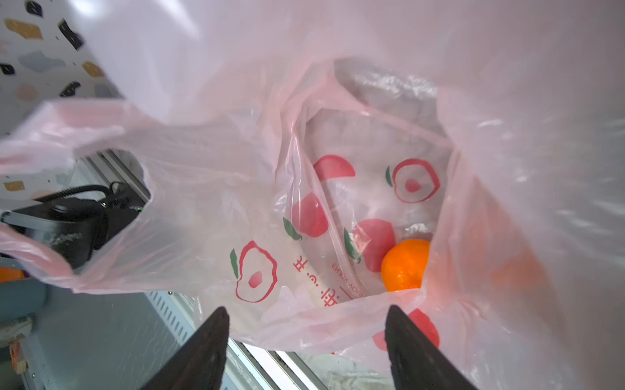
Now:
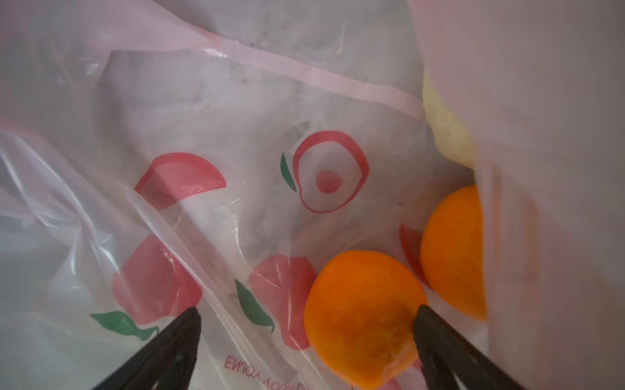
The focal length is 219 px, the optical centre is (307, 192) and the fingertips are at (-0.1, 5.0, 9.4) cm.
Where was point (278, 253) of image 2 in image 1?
[374, 217]
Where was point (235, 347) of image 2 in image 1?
[338, 261]
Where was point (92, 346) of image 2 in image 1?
[273, 235]
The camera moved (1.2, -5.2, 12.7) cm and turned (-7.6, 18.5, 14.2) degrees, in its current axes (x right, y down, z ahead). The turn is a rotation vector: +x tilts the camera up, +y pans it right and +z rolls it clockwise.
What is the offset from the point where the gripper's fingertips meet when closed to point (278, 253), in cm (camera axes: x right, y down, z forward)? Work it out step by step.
Match in image 1: (374, 217)
Lens distortion: small
With the camera's turn undone = (374, 217) rotated by (7.6, -18.5, -14.2) degrees = (302, 180)
Disparity in y = 180 − 253 = -73 px
Pixels from centre = 180 − 192 = -12 px
Depth = (focal length × move down − pixels from centre × move ahead) ÷ disparity = (219 × (-5.2) − (-12) × 12.7) ÷ (-73) = (-1138.8 − (-152.4)) ÷ (-73) = -986.4 ÷ (-73) = 13.5 cm
Right of the camera ≈ -1.8 cm
Down from the camera ≈ 3.5 cm
Offset = (right, down, depth) − fingertips = (-1.8, 3.5, 13.5) − (-0.1, 5.0, 9.4) = (-1.7, -1.5, 4.1) cm
If I closed now, would that point be between the fingertips? no
